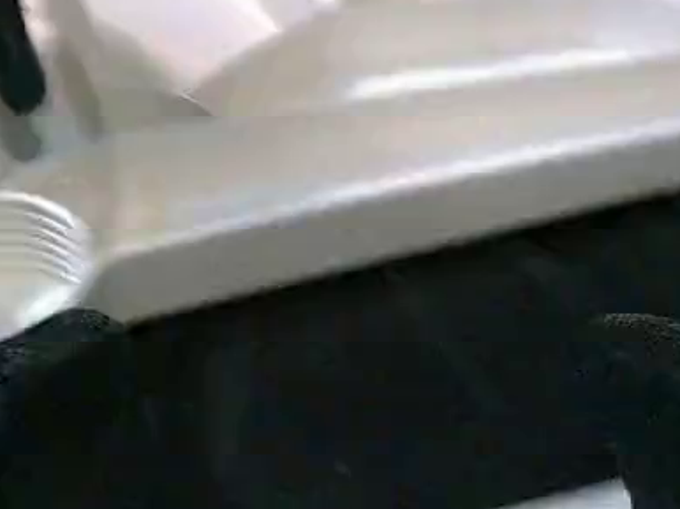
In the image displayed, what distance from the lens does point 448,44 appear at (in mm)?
366

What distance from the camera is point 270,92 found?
304 mm

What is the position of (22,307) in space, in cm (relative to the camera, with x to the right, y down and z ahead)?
(-8.9, 1.5, 18.9)

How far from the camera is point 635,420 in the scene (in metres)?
0.087

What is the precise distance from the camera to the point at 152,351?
0.750 ft

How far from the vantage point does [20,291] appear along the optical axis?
0.624 feet

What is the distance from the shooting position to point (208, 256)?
223 millimetres

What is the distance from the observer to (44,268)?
190 millimetres

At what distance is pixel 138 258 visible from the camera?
0.683 ft

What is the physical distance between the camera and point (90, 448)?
0.086 metres
